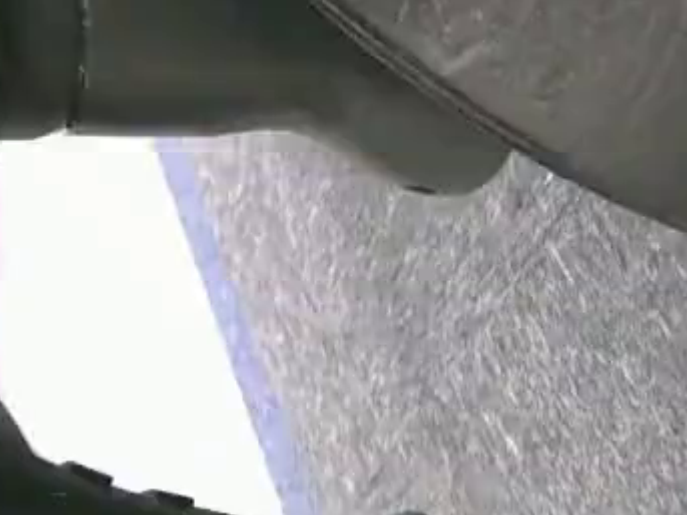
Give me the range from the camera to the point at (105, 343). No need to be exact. 6 feet.
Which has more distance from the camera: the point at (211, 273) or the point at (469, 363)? The point at (211, 273).
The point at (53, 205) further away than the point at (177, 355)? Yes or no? Yes.
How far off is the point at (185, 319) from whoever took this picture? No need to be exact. 5 feet.
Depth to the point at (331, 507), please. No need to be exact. 4 feet.
